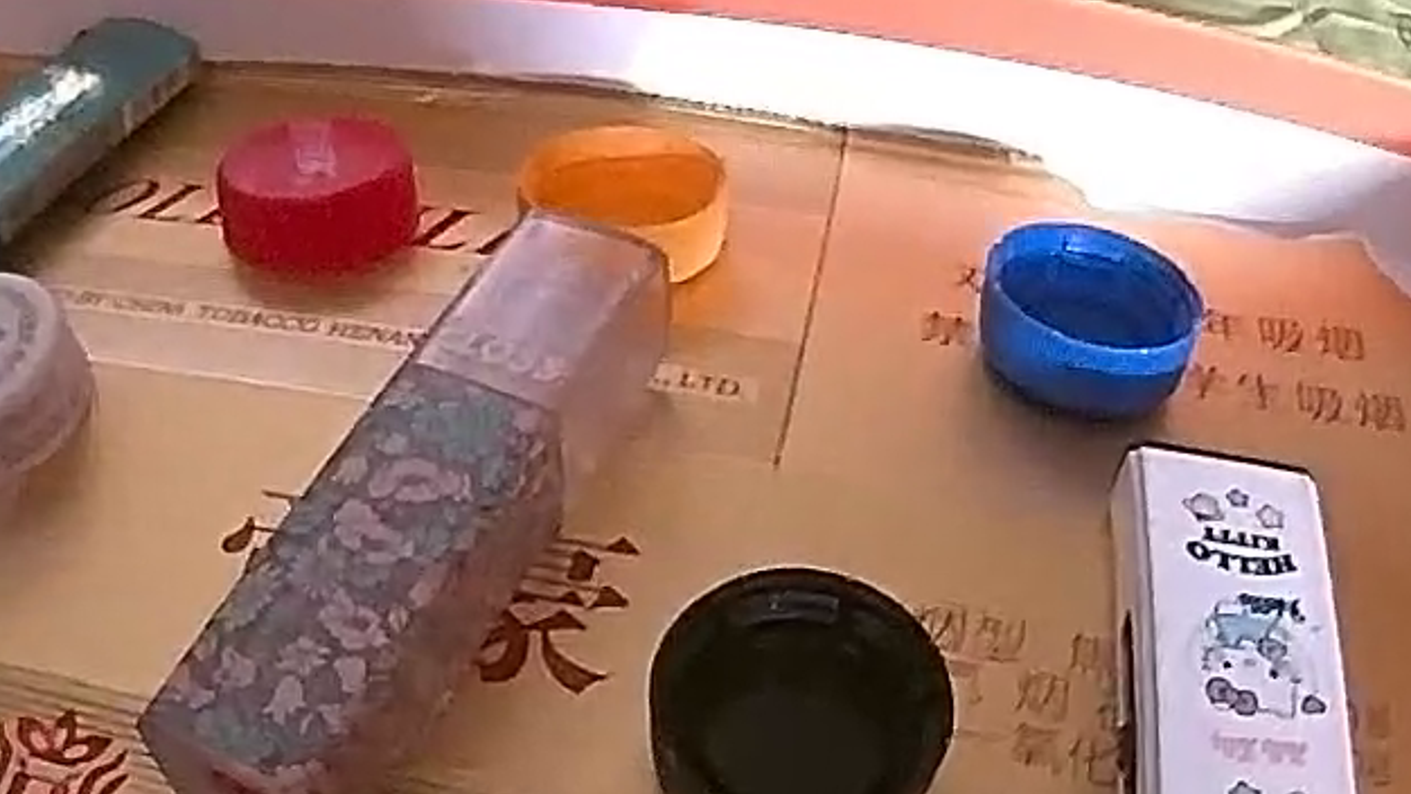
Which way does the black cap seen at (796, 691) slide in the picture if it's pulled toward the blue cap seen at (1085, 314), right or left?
right

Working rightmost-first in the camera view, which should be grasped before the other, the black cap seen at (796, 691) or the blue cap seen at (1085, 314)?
the blue cap

